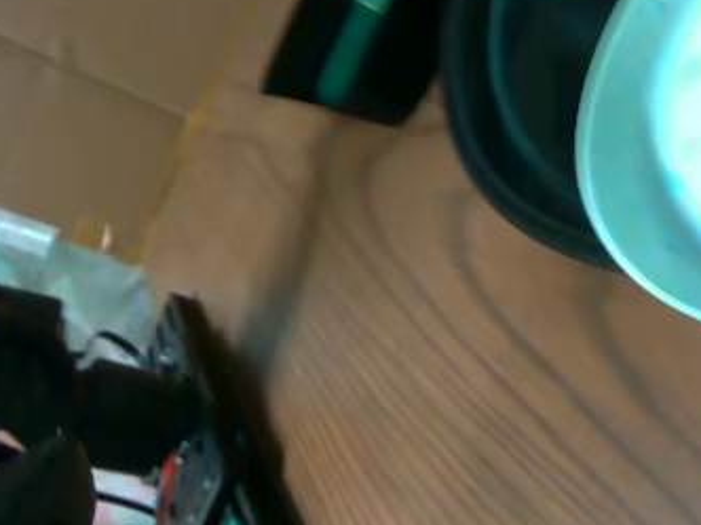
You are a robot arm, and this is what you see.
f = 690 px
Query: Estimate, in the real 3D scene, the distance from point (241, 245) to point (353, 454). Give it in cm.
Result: 26.9
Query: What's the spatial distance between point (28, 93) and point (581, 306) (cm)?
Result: 78.0
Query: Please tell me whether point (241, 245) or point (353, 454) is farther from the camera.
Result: point (241, 245)
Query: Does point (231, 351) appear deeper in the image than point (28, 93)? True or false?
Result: False
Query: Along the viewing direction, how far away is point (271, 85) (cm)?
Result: 49.0
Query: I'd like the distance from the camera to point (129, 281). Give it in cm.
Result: 88.7
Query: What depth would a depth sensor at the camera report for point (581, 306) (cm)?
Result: 21.1
